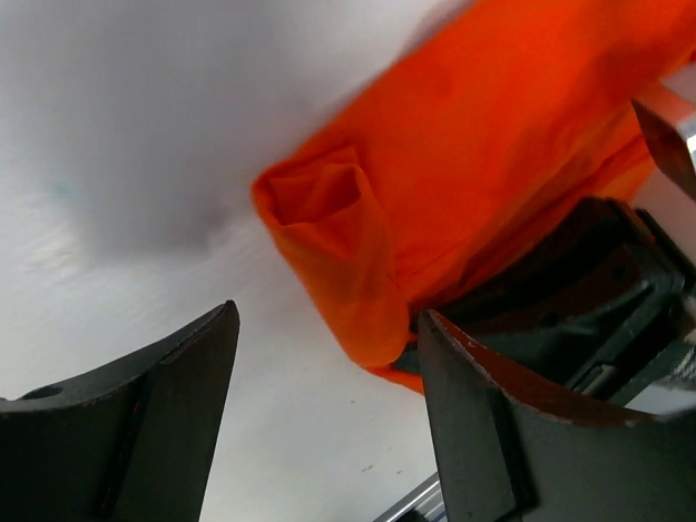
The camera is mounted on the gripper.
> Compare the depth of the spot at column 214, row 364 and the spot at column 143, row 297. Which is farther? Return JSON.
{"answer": "spot at column 143, row 297"}
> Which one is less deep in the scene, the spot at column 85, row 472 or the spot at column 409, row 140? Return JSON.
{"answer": "spot at column 85, row 472"}
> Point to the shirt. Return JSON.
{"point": [335, 240]}
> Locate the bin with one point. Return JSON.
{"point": null}
